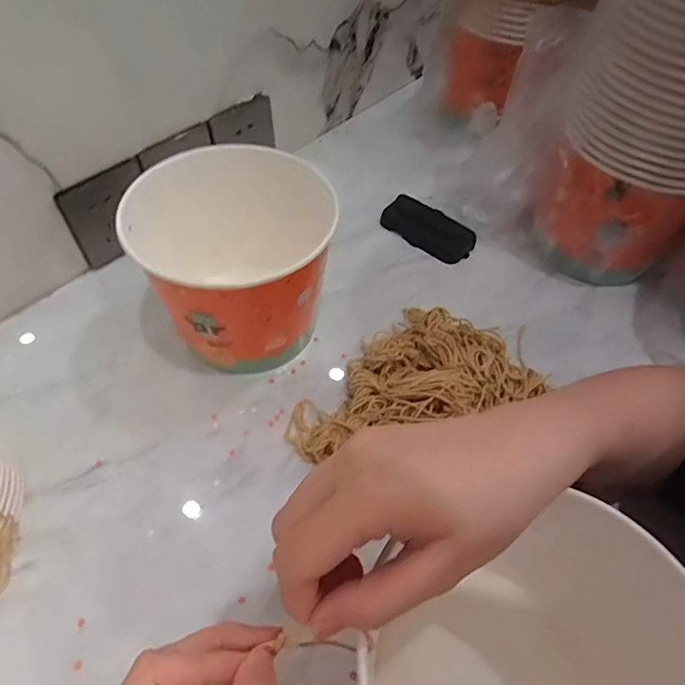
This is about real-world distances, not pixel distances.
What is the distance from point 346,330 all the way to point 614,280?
29.4cm

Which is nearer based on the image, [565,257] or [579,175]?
[579,175]

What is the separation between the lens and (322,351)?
18.44 inches

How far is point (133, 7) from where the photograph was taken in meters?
0.425

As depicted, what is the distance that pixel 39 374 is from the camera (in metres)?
0.437

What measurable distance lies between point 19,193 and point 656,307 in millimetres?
587

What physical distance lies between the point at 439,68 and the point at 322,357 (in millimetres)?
532

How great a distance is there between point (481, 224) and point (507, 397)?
0.233 meters

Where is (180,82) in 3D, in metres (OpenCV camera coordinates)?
(-0.160, -0.256, 0.483)

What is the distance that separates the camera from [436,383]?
0.376 meters

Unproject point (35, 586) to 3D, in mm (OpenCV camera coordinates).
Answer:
(-214, 170, 342)

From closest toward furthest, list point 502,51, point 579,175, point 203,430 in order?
point 203,430 < point 579,175 < point 502,51

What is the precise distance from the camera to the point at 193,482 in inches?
15.29

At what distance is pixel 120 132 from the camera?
462 millimetres

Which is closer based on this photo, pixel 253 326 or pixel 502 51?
pixel 253 326

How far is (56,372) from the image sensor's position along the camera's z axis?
0.440 meters

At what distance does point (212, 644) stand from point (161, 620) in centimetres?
14.7

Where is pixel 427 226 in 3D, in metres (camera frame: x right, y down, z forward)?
(0.094, -0.128, 0.542)

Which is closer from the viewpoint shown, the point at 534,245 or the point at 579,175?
the point at 579,175

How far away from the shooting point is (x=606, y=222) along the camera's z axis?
462mm

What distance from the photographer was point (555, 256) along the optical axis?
54.4 cm

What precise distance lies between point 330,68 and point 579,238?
15.05 inches

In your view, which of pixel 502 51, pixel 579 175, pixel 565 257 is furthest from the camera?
pixel 502 51
